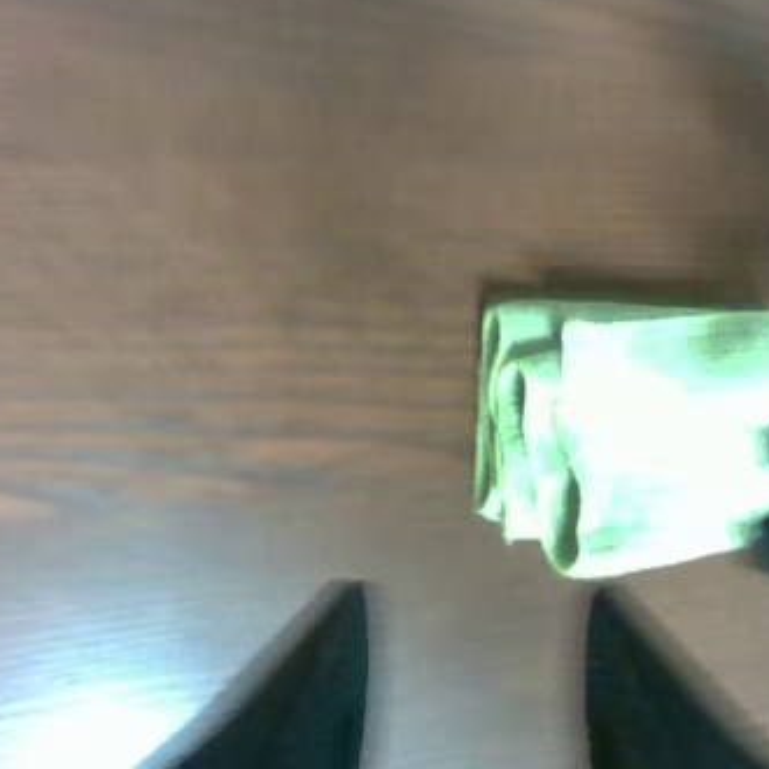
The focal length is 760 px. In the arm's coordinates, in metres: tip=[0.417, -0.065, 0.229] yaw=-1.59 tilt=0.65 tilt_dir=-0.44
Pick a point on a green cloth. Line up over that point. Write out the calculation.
Green cloth: pixel (637, 394)
Where the gripper would land: (298, 497)
Error right in the image ≈ 0.140 m
Error up in the image ≈ 0.046 m
Image right, in the arm's axes = (cos(yaw), sin(yaw)) = (cos(-1.59), sin(-1.59)) = (-0.019, -1.000)
Image up, in the arm's axes = (-sin(yaw), cos(yaw)) = (1.000, -0.019)
Move = error right × image right + error up × image up = 0.140 × (-0.019, -1.000) + 0.046 × (1.000, -0.019) = (0.043, -0.141) m
Target = tip + move = (0.417, -0.065) + (0.043, -0.141) = (0.460, -0.206) m
Length of the move = √(0.043² + (-0.141)²) = 0.147 m
Lined up already (within 0.02 m)? 0.147 ≥ 0.02, so no
